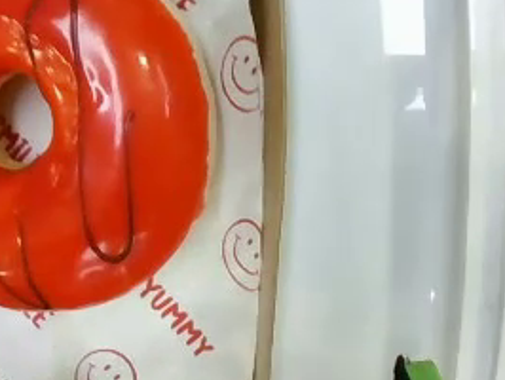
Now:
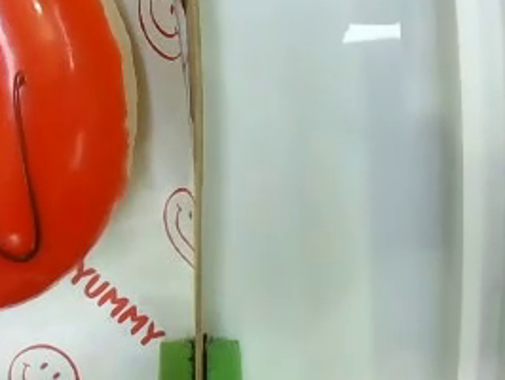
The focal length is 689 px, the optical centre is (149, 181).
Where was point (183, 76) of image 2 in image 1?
[258, 124]
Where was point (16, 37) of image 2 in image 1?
[128, 82]
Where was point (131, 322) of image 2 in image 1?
[188, 334]
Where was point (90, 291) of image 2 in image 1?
[155, 304]
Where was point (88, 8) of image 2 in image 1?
[186, 66]
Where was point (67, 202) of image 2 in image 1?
[156, 218]
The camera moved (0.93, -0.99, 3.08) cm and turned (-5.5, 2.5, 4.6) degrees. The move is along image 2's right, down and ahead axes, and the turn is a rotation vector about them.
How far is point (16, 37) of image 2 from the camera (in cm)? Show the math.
In image 1: (128, 82)
Lens distortion: small
With the camera's turn undone = (128, 82) rotated by (5.5, -2.5, -4.6) degrees = (86, 16)
Disparity in x = 86 - 16 = 70 px
Pixels from centre = 86 - 149 = -63 px
Depth = (focal length * move right - pixels from centre * move ahead) / disparity = (689 * 0.93 - (-63) * 3.08) / 70 = (640.77 - (-194.04)) / 70 = 834.81 / 70 = 11.9 cm
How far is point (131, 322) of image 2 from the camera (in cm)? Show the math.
In image 1: (188, 334)
Lens distortion: small
With the camera's turn undone = (188, 334) rotated by (5.5, -2.5, -4.6) degrees = (167, 263)
Disparity in y = 263 - 322 = -59 px
Pixels from centre = 263 - 181 = 82 px
Depth = (focal length * move down - pixels from centre * move ahead) / disparity = (689 * (-0.99) - 82 * 3.08) / (-59) = (-682.11 - 252.56) / (-59) = -934.67 / (-59) = 15.8 cm
